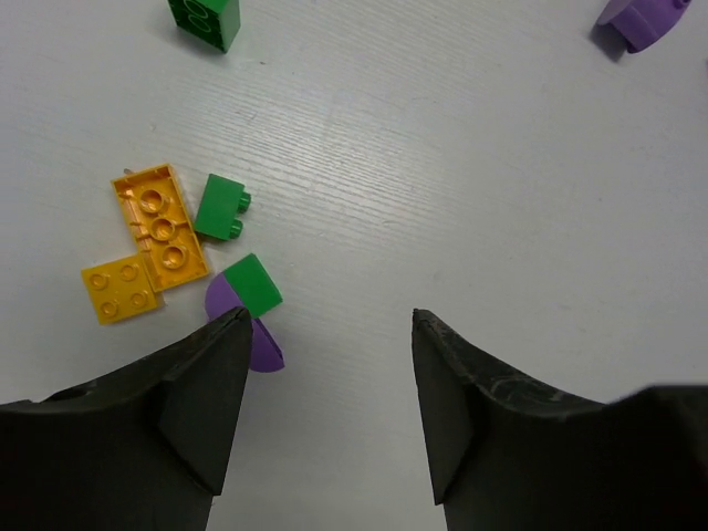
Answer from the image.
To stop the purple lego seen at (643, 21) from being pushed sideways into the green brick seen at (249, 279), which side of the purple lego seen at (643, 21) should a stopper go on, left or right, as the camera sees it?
left
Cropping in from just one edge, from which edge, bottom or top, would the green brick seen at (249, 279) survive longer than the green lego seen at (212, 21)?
top
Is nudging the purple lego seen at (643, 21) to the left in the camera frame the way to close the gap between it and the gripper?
yes
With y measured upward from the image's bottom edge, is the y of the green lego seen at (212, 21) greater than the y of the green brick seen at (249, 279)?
yes
